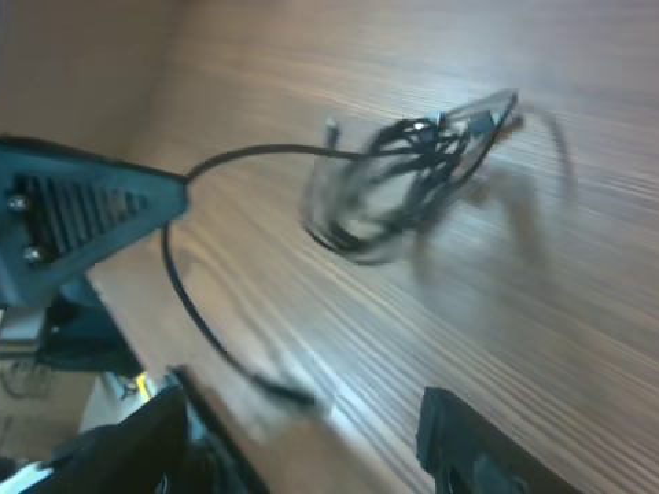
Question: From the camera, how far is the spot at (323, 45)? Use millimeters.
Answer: 469 millimeters

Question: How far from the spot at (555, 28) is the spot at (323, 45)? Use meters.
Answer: 0.235 meters

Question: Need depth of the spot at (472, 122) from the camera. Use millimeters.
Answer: 339 millimeters

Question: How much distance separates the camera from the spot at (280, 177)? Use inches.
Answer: 18.8 inches

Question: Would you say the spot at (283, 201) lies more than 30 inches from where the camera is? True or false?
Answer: false

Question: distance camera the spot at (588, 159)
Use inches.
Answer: 11.1 inches

